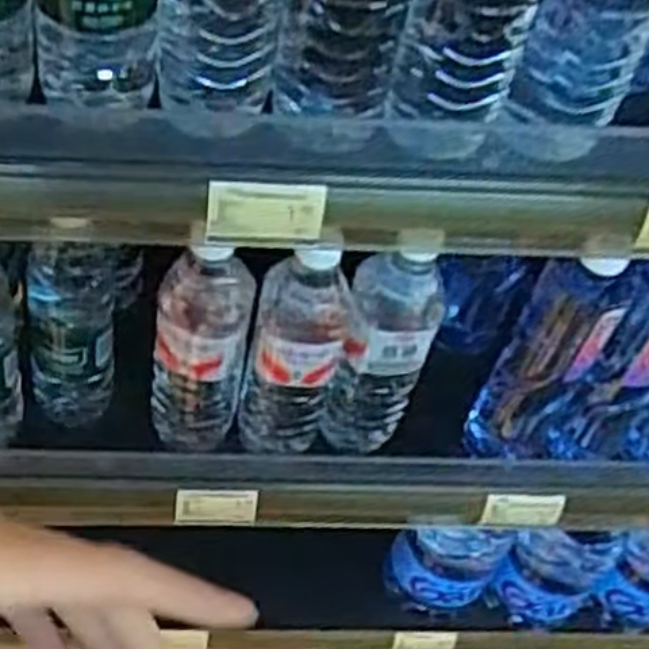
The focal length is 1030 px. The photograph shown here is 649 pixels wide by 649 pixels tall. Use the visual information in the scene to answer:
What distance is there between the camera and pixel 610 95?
1.960ft

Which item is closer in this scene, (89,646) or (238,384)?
(89,646)

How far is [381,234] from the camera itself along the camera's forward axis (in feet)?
2.073

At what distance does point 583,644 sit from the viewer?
1137mm

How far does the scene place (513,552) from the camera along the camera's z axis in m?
1.026

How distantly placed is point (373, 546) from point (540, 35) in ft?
2.264

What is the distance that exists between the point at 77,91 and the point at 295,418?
31.8 centimetres

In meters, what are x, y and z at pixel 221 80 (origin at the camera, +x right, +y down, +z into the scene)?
(-0.058, -0.131, 0.575)

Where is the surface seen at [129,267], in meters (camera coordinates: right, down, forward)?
(-0.142, -0.041, 0.741)

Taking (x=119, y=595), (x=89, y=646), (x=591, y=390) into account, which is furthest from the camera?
(x=591, y=390)

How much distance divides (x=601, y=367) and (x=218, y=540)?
0.502 metres

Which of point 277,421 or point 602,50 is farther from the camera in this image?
point 277,421

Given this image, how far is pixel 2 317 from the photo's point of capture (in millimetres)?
715

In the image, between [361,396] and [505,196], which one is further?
[361,396]

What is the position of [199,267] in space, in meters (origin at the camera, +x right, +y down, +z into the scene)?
(-0.087, -0.039, 0.715)

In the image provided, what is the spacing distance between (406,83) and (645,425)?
1.366 feet

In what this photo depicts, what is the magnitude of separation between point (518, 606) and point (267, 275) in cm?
52.8

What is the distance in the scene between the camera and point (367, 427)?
82.2 cm

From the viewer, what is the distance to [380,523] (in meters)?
0.868

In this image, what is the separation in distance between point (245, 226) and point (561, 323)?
0.900 feet

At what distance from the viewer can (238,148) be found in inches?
23.09

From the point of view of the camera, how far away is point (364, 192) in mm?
612

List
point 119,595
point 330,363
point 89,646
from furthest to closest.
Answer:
point 330,363 > point 89,646 > point 119,595
